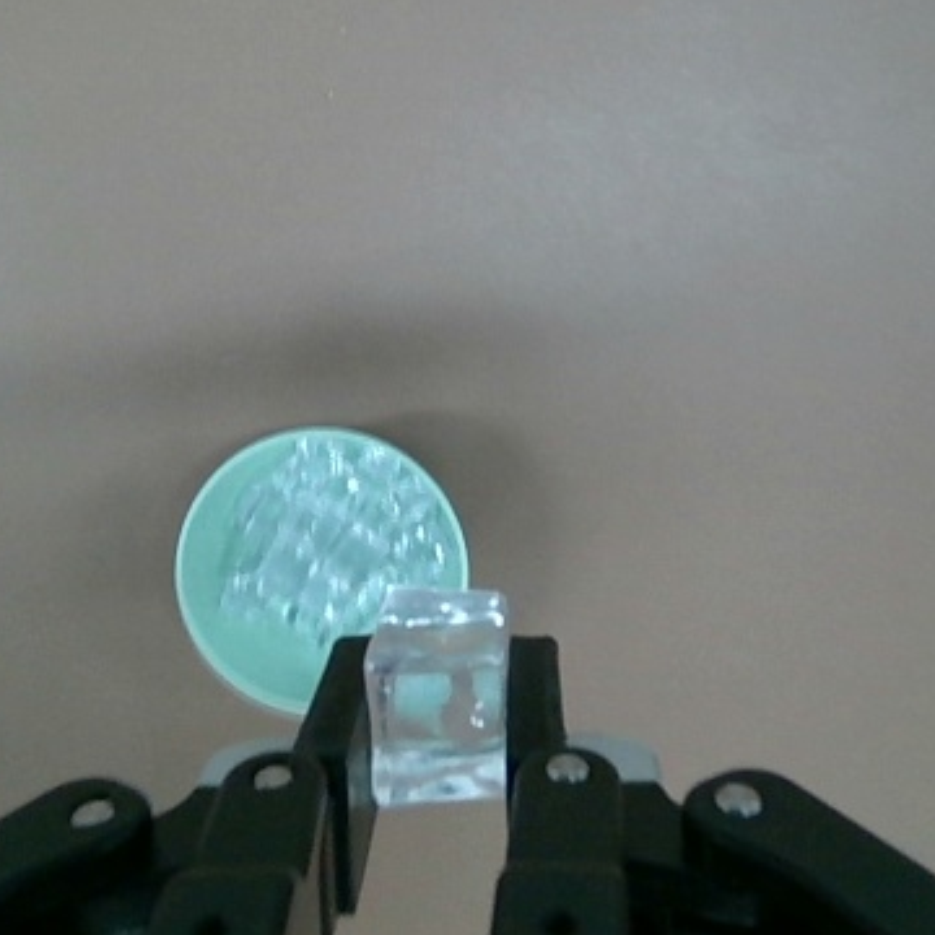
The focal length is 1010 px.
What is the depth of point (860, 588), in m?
0.51
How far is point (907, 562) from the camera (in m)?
0.51
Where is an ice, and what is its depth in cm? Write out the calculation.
Pixel: (437, 658)
Opposite edges: (436, 590), (436, 801)
Span in the image = 801 - 590 = 211 px
True span ≈ 3.3 cm
Distance from the camera = focal length · true span / span in the image = 1010 · 3.3 / 211 = 15.8 cm
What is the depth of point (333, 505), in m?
0.48
